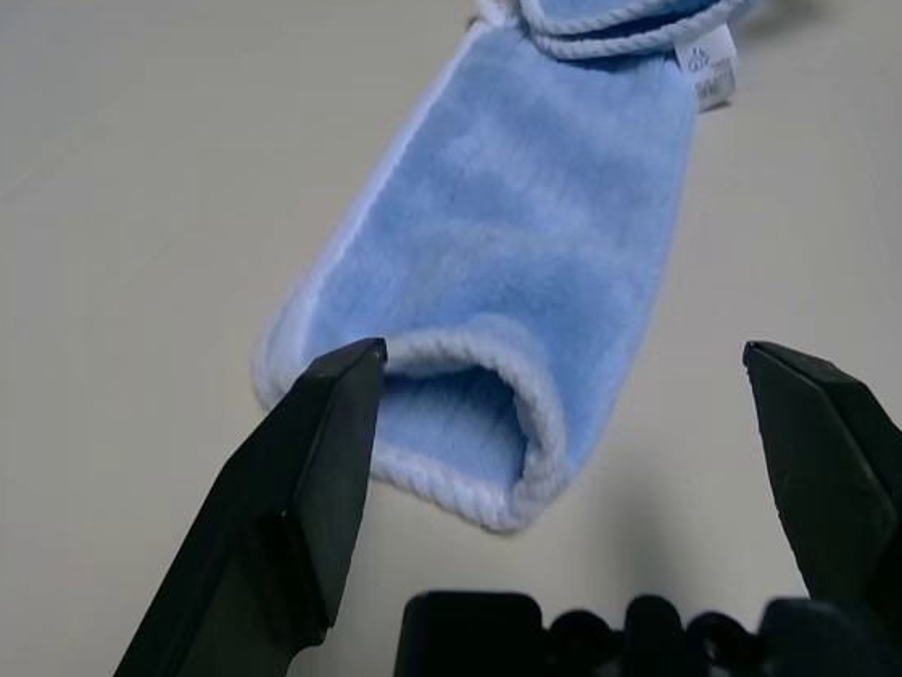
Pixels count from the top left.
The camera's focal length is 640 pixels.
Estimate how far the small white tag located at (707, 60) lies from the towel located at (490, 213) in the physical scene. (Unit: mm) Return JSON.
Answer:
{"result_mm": 101}
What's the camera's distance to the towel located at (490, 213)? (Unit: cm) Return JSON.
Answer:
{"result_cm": 18.7}
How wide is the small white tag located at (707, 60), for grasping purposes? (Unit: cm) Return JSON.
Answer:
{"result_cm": 1.7}
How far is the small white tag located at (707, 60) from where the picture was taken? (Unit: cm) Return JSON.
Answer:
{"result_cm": 22.1}
